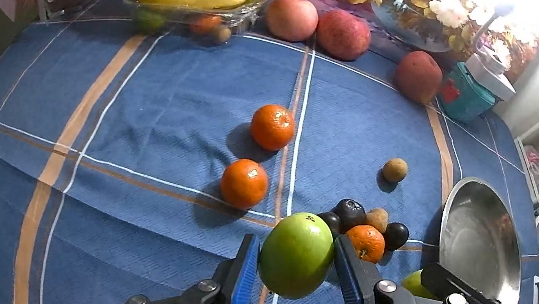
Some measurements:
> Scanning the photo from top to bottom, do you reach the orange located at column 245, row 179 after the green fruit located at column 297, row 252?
no
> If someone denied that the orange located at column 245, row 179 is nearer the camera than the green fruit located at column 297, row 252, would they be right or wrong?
right
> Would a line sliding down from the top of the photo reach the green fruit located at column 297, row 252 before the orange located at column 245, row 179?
no
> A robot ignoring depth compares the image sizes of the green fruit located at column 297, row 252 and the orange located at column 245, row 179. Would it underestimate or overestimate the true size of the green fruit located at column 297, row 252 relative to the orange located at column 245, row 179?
overestimate
